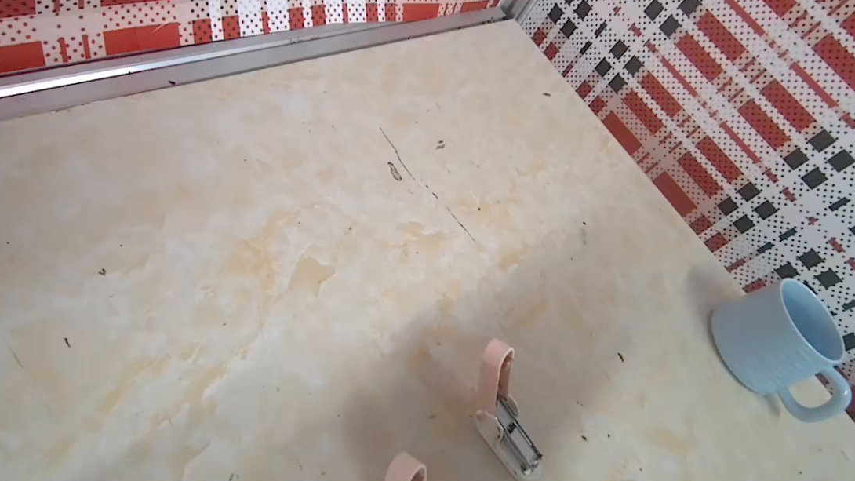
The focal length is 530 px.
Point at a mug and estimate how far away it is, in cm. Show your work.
Position in the image: (776, 335)
Endpoints: (739, 380), (839, 331)
Size in pixels = √((839 − 739)² + (380 − 331)²) = 111 px
True size ≈ 11.4 cm
Depth = focal length × true size / size in pixels = 530 × 11.4 / 111 = 54.4 cm
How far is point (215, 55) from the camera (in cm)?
52.3
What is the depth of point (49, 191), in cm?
36.8
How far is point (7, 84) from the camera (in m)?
0.416
